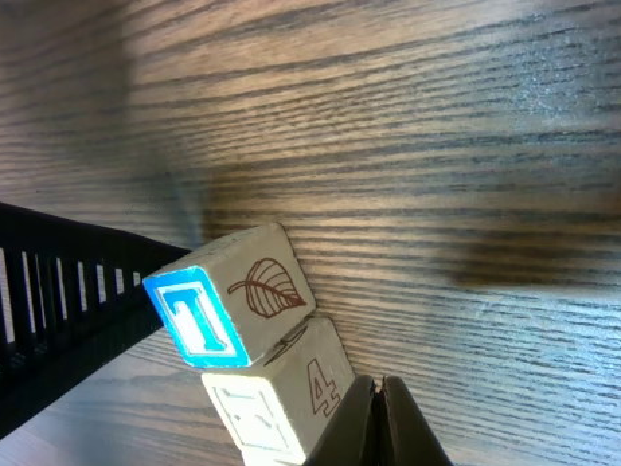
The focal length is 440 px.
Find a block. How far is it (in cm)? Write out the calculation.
Pixel: (233, 297)
Edge pixels: (171, 335), (299, 267)
Size in pixels = √((299 - 171)² + (335 - 267)²) = 145 px
Physical size ≈ 4.0 cm
Depth = focal length · physical size / size in pixels = 440 · 4.0 / 145 = 12.1 cm
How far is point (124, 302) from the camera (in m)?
0.127
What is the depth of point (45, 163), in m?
0.184
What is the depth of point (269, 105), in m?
0.116
